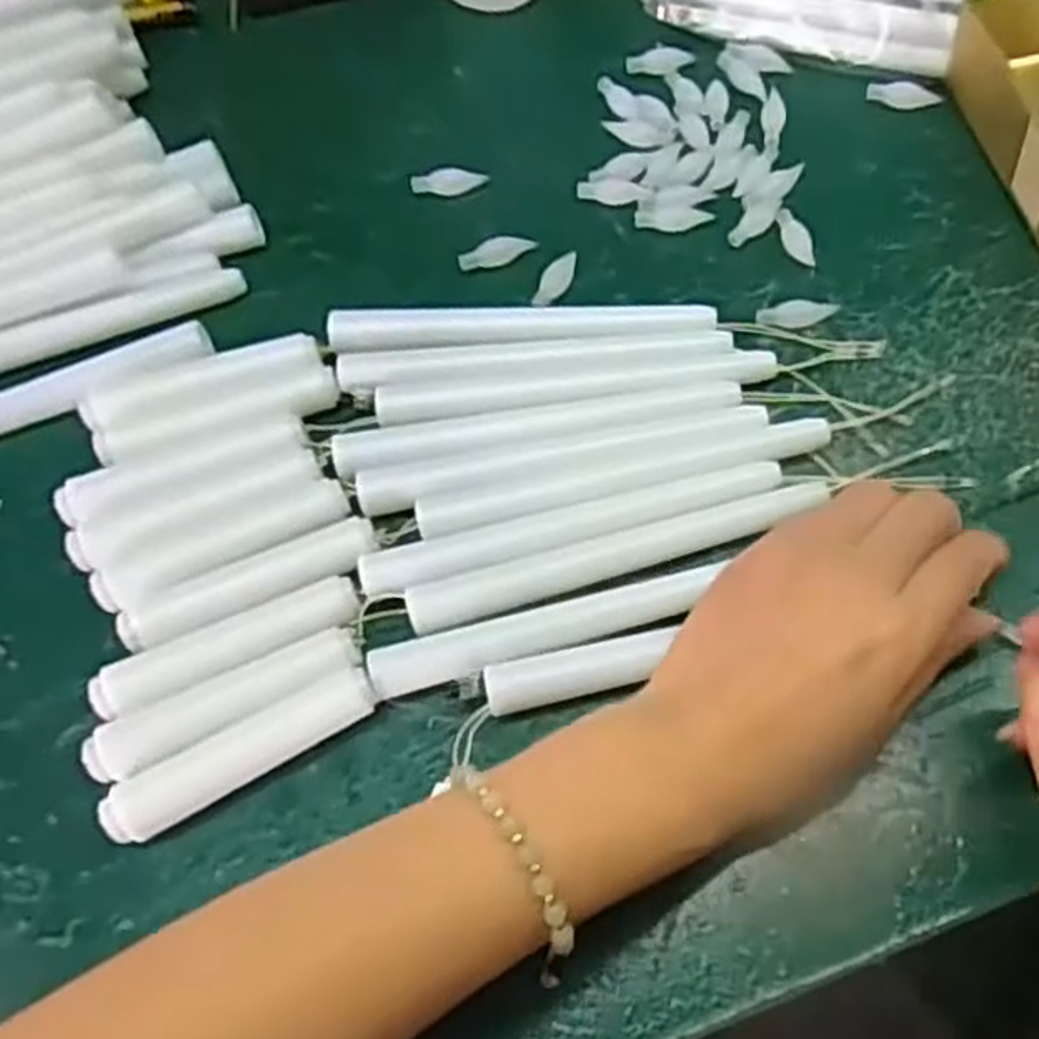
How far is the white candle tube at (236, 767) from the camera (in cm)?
34.1
